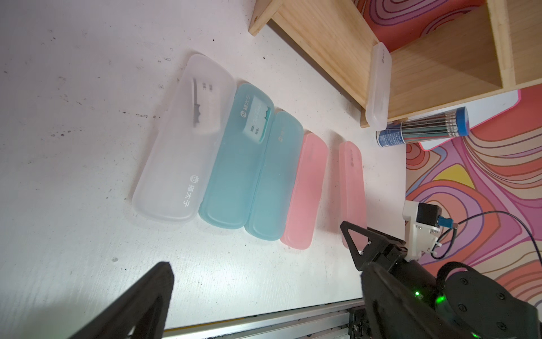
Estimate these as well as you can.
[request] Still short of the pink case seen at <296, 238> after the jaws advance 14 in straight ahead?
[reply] Nope.
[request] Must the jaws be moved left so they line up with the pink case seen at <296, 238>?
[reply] Nope.
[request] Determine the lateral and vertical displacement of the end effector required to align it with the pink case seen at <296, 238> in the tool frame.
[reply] Right: 1.8 in and down: 7.3 in.
